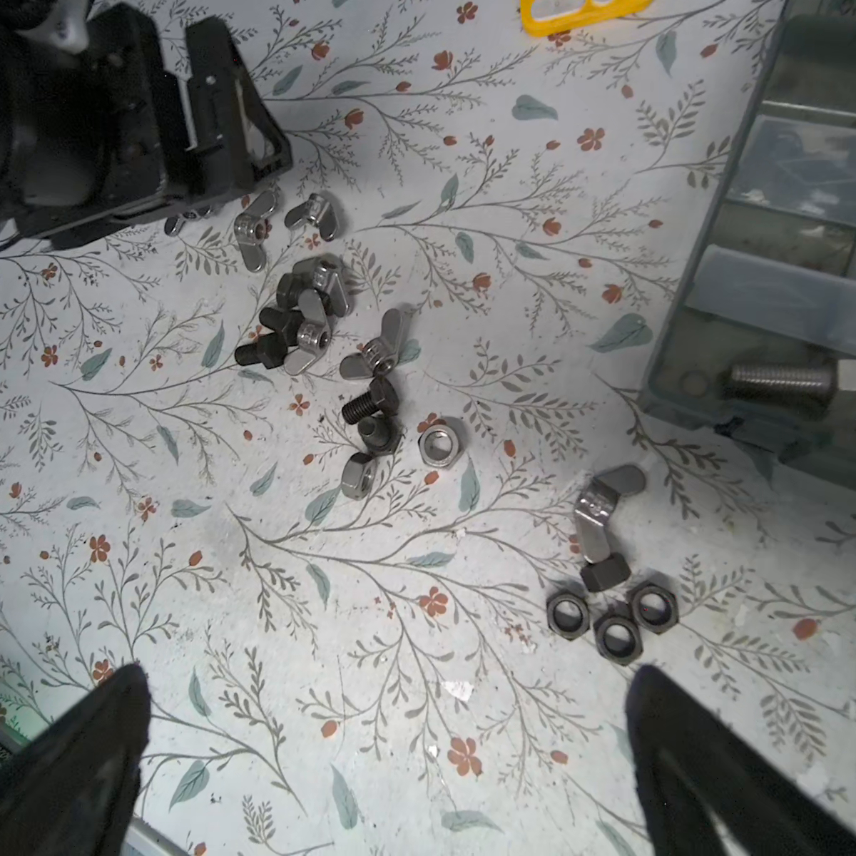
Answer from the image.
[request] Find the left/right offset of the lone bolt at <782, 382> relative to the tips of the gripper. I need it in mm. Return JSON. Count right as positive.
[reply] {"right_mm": 195}
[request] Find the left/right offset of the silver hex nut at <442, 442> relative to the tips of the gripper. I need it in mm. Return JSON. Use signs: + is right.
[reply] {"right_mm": 36}
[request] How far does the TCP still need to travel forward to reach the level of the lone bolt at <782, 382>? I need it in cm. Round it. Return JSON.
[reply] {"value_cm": 15}
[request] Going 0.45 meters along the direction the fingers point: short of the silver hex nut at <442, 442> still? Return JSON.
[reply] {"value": false}
